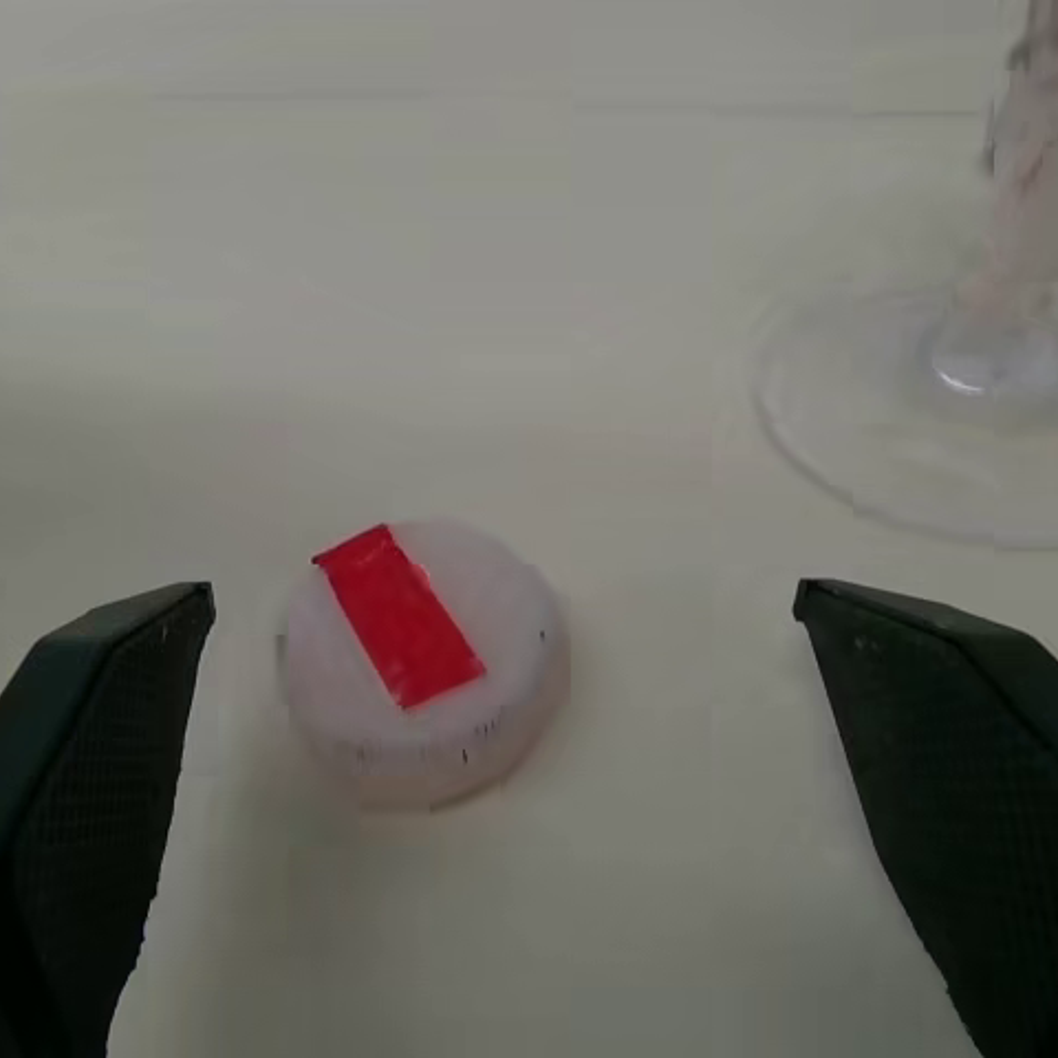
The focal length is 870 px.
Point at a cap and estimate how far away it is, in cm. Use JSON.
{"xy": [426, 657], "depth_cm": 10.8}
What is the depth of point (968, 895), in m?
0.071
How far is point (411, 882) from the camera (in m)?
0.101
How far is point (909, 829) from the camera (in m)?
0.080
